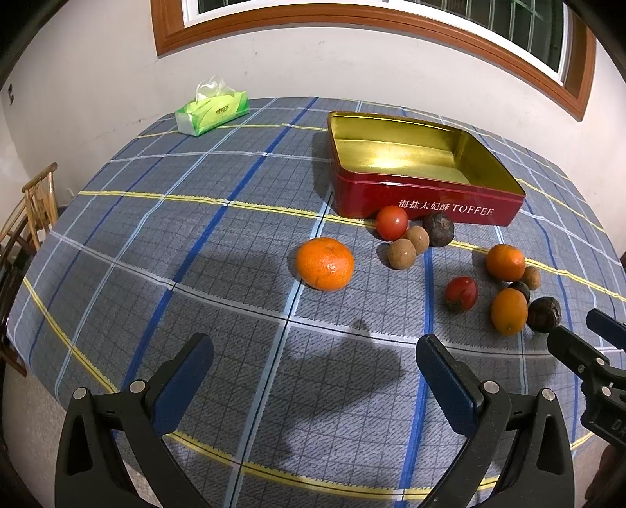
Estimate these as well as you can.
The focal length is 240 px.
Sliding the green tissue pack over to the red tomato located at (x=392, y=222) would move it in the image in this vertical direction: down.
Measured against the dark wrinkled fruit located at (x=438, y=229), the green tissue pack falls to the left in the image.
Looking at the image, the green tissue pack is positioned relative to the mandarin in this vertical direction: up.
Along the camera's depth axis, the red tomato located at (x=392, y=222) relative to the green tissue pack is closer.
The vertical direction in the picture that takes the dark wrinkled fruit located at (x=438, y=229) to the green tissue pack is up.
